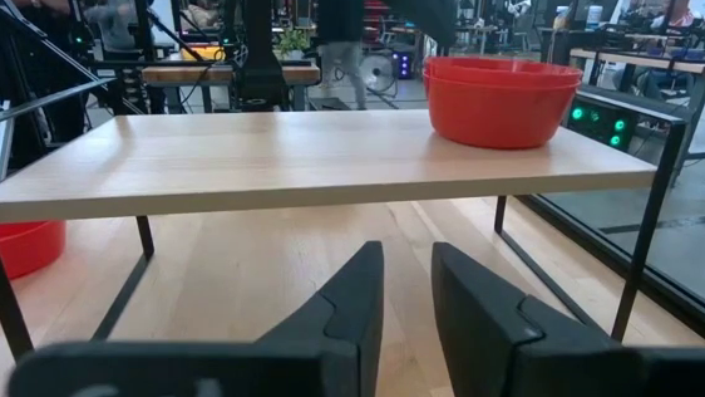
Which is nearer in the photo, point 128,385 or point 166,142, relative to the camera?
point 128,385

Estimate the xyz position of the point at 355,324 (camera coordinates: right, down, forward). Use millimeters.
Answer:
(1, 20, 63)

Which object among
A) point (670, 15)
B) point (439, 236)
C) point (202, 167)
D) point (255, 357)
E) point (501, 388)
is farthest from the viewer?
point (670, 15)

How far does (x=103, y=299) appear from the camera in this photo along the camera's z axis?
1.188 feet

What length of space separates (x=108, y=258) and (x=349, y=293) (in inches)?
16.90

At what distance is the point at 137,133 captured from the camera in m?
0.32

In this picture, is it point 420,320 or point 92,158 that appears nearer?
point 92,158

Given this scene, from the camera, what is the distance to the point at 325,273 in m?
0.40

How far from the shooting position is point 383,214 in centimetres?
52.1

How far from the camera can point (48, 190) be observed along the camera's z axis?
22.8 cm

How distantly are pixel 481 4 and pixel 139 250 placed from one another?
2.76 meters

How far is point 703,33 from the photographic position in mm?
1862

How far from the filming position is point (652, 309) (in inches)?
14.22

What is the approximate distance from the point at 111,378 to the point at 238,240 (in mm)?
435

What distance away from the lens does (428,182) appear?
0.25 m

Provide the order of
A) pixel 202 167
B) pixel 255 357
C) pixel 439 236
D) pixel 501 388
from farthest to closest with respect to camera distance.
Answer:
pixel 439 236, pixel 202 167, pixel 501 388, pixel 255 357

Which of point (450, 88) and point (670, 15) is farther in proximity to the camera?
point (670, 15)

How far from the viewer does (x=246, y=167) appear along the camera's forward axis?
26.2cm

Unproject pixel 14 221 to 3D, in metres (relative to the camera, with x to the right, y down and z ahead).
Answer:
(-0.178, 0.012, 0.220)

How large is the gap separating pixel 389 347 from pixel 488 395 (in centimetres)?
25.9

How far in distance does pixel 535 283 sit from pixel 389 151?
0.713 feet

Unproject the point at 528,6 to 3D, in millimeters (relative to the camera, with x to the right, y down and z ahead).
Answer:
(1133, -1228, 2557)

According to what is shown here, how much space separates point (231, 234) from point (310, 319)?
1.393ft
